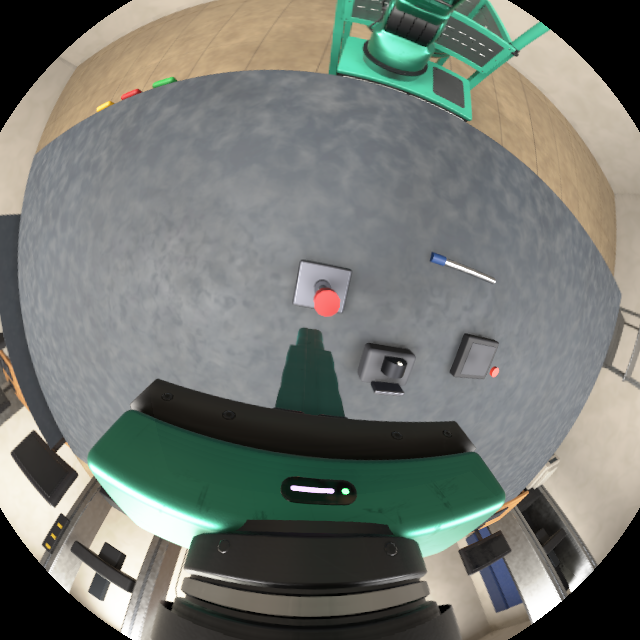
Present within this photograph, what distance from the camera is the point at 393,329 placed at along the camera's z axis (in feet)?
1.356

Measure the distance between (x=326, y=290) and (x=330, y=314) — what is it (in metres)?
0.027

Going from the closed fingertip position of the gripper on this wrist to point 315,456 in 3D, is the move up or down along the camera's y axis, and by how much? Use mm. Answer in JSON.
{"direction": "down", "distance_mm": 21}

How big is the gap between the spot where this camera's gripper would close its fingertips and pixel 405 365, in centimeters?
22.4

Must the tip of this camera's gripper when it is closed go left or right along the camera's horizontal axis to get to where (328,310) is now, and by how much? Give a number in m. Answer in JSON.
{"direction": "right", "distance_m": 0.020}

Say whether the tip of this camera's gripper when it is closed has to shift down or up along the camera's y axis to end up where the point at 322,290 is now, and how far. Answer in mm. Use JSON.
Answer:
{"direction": "up", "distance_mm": 52}

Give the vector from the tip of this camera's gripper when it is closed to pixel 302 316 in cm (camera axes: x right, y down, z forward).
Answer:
(-2.1, -2.5, 19.3)

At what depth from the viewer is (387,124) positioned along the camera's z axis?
0.978 ft

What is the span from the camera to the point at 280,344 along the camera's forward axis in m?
0.414

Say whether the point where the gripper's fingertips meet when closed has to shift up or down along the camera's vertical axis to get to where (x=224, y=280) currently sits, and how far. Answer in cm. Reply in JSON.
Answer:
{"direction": "up", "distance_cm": 9.1}

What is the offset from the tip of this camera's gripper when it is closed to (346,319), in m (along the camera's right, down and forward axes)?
(0.059, -0.020, 0.197)

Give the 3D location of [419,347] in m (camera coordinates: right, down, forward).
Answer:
(0.204, 0.057, 0.427)

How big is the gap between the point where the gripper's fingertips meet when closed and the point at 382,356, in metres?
0.220

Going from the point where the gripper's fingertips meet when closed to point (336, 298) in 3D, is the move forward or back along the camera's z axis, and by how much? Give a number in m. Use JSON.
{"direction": "forward", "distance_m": 0.039}

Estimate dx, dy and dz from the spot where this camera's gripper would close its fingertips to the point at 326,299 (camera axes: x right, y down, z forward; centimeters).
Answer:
(1.8, -4.2, 3.9)

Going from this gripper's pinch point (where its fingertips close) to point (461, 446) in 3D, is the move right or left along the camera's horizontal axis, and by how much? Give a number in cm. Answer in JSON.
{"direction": "right", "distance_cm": 6.5}

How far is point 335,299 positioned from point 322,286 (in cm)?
8.5

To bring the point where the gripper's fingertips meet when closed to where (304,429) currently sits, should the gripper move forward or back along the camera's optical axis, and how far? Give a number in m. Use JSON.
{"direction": "back", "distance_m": 0.140}

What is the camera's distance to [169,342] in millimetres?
406

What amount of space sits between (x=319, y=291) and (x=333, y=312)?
29mm
